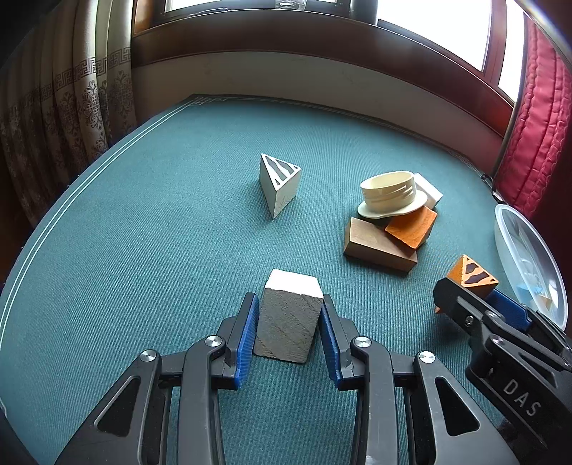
the spot at 276,160 distance from viewpoint ... 18cm
the spot at 375,139 depth value ... 33cm
distance camera to the spot at 336,338 ... 8cm
camera proximity the spot at 195,313 vs the spot at 388,264 ... The spot at 195,313
the spot at 351,292 camera range ... 14cm
